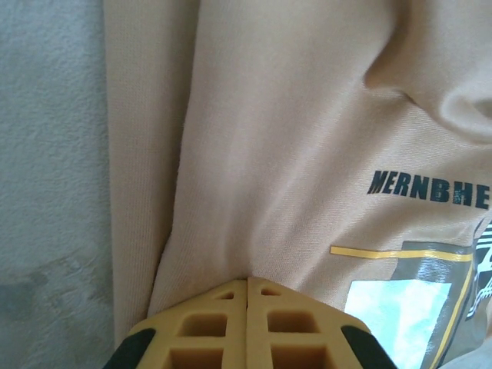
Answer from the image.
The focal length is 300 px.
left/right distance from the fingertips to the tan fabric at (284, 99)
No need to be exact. right 1 cm
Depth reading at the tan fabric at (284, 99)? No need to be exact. 8 cm
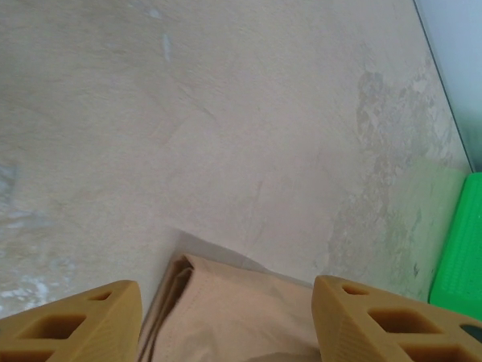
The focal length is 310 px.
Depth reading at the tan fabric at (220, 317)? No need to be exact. 21 cm
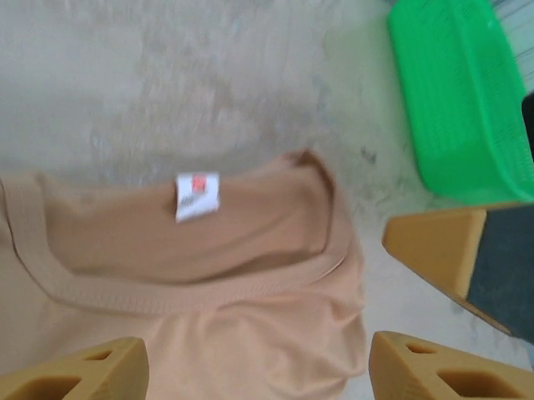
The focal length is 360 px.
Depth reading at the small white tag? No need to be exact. 20 cm
